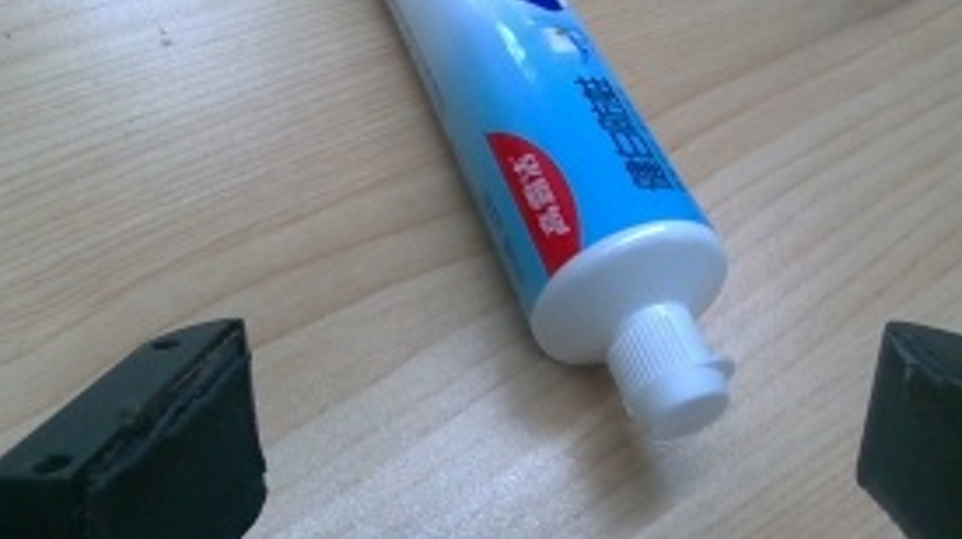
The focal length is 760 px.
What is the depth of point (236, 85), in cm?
18.3
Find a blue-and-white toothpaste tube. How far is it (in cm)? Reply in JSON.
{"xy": [599, 229], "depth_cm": 12.7}
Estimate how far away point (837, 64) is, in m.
0.22
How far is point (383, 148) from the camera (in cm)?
17.8
